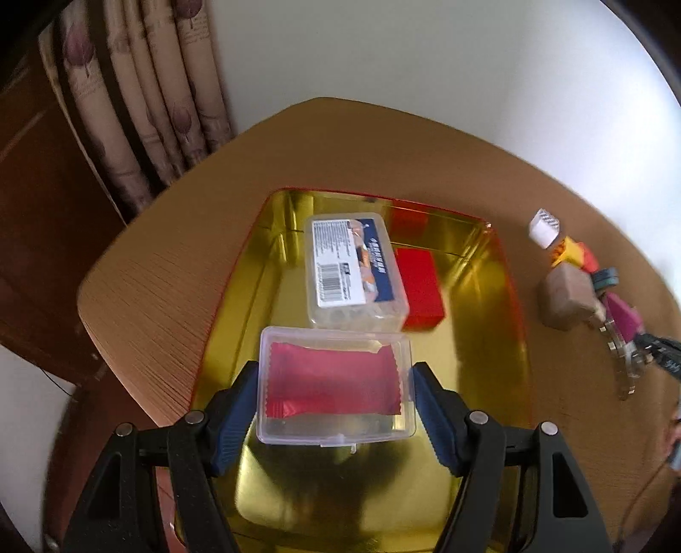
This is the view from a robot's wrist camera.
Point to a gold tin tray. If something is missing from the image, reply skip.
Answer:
[490, 340]
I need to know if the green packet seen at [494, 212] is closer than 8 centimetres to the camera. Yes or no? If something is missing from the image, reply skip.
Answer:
skip
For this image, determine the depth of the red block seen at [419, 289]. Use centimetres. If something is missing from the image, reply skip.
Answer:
18.2 centimetres.
